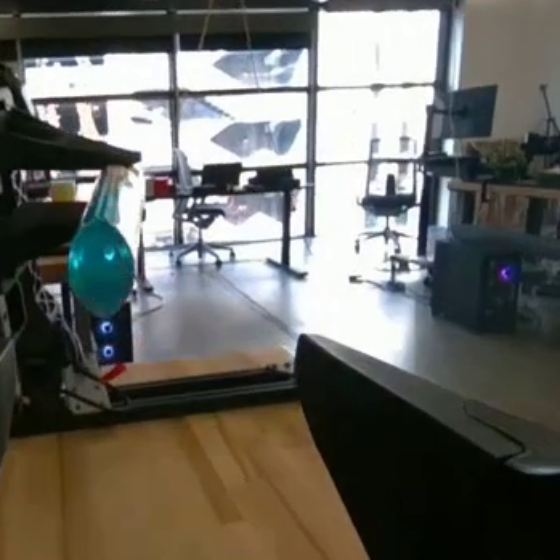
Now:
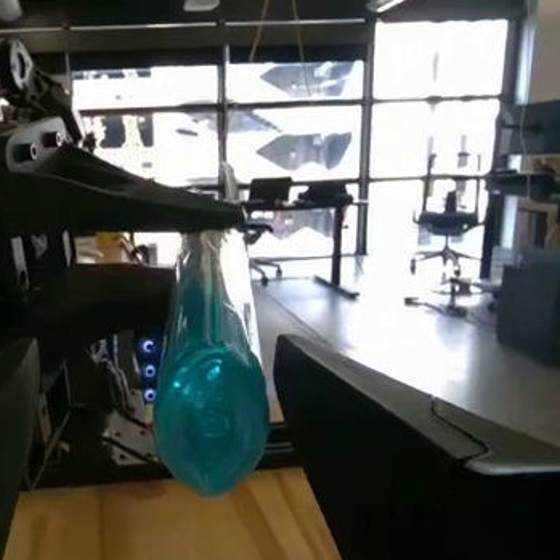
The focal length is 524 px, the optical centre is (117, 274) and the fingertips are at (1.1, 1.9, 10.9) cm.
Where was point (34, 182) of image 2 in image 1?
out of view
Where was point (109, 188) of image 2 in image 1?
[44, 139]
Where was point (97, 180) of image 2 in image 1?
[35, 134]
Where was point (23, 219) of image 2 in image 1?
out of view
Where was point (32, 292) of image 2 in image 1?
out of view
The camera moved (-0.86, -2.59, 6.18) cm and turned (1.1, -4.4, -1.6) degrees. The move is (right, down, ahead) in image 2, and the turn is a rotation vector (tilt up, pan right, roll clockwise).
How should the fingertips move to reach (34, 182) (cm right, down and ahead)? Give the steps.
Same point in image 1: out of view, so can't triangulate
Depth ≈ 15.4 cm
Right of the camera = (x − centre x) × depth / focal length = (34 − 117) × 15.4 / 524 = -2.4 cm
Down from the camera = (y − centre y) × depth / focal length = (182 − 274) × 15.4 / 524 = -2.7 cm
Offset = (right, down, depth) − fingertips = (-2.4, -2.7, 15.4) − (1.1, 1.9, 10.9) = (-3.5, -4.6, 4.5) cm
Would closing now pinch that exact spot? no
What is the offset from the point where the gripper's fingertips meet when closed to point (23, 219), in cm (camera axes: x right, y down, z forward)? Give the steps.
Same point in image 1: out of view, so can't triangulate
Depth ≈ 15.7 cm
Right of the camera = (x − centre x) × depth / focal length = (23 − 117) × 15.7 / 524 = -2.8 cm
Down from the camera = (y − centre y) × depth / focal length = (219 − 274) × 15.7 / 524 = -1.6 cm
Offset = (right, down, depth) − fingertips = (-2.8, -1.6, 15.7) − (1.1, 1.9, 10.9) = (-3.9, -3.5, 4.8) cm
Would closing now pinch that exact spot? no
